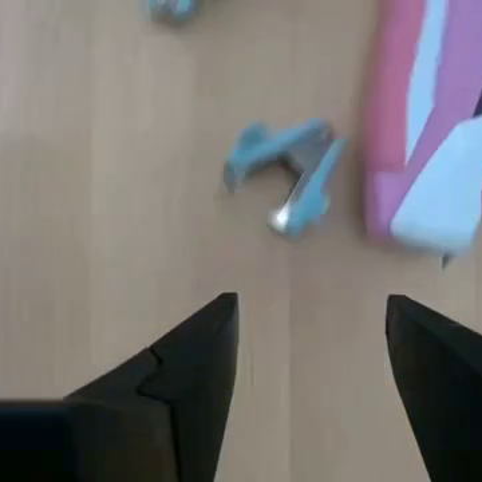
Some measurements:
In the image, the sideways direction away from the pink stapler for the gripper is left.
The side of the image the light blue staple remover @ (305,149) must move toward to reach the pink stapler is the right.
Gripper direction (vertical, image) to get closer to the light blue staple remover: up.
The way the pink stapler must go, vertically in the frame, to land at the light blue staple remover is down.
